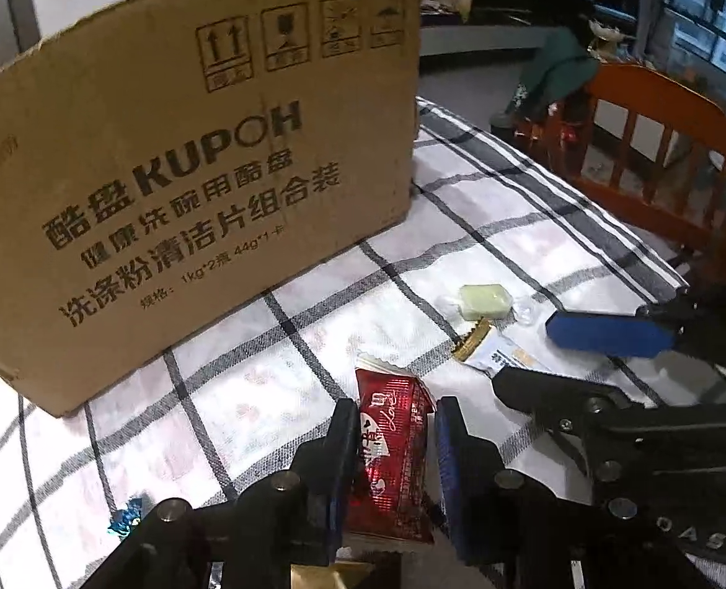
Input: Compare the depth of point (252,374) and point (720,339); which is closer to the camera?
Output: Point (720,339).
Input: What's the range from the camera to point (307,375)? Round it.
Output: 17 centimetres.
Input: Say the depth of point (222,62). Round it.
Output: 10 centimetres.
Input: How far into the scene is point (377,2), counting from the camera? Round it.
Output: 11 centimetres.
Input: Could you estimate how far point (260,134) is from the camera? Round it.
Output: 13 centimetres.
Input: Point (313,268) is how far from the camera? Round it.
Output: 20 centimetres.
